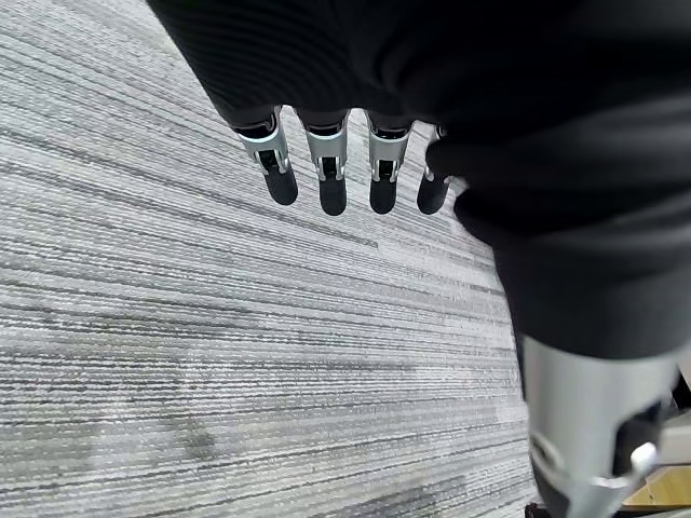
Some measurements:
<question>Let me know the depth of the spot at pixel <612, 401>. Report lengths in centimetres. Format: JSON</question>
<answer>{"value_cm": 6.5}</answer>
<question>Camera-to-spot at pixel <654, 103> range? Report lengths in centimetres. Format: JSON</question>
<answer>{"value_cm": 4.4}</answer>
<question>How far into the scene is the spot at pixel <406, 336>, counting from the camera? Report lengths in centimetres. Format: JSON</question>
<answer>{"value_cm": 43.0}</answer>
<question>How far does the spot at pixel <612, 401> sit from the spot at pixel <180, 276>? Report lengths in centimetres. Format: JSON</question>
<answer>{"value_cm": 30.1}</answer>
